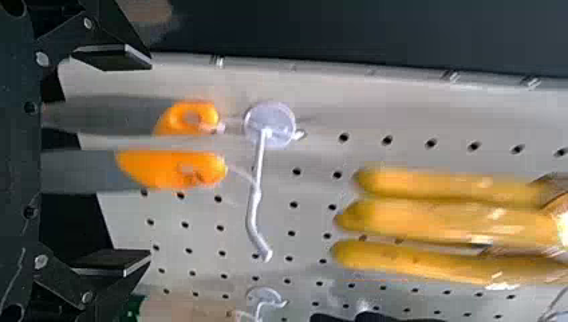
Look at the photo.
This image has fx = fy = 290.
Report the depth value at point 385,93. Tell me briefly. 0.179 m from the camera.
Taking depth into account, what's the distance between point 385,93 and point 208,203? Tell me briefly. ~0.150 m
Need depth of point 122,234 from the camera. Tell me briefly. About 0.246 m from the camera.
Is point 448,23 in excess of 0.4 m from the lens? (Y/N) N
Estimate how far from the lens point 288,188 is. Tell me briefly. Approximately 0.215 m.
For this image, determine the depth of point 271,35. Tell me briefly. Looks like 0.203 m.
